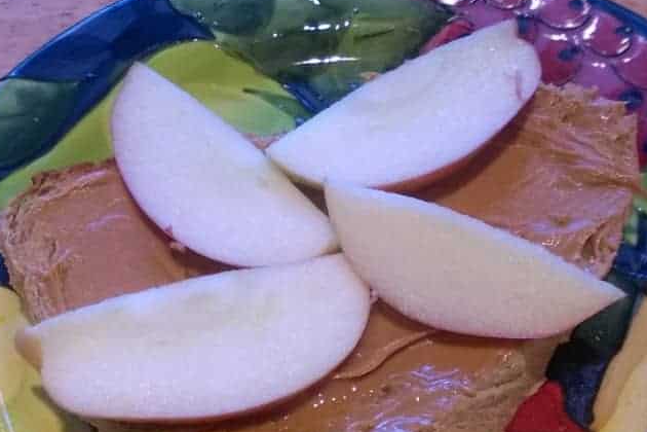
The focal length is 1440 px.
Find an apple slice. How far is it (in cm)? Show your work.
Position in the image: (203, 344)
Opposite edges: (42, 374), (368, 312)
Apparent size = √((368 − 42)² + (374 − 312)²) = 332 px
True size ≈ 7.0 cm
Distance from the camera = focal length × true size ÷ apparent size = 1440 × 7.0 ÷ 332 = 30.4 cm
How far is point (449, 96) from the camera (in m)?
0.34
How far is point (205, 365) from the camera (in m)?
0.30
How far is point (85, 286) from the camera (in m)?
0.32
